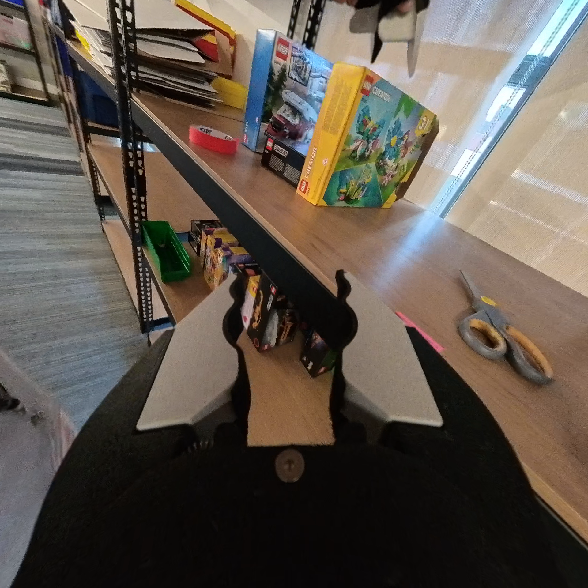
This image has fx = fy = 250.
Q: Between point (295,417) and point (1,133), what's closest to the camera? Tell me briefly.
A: It's point (295,417).
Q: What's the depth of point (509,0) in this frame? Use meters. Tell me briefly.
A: Its depth is about 0.526 meters.
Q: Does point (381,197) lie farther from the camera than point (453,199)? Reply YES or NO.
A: NO
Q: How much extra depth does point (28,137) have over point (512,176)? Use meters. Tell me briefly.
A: Something like 2.411 meters.
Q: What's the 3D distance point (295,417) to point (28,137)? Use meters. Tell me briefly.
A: I'd say 4.548 meters.
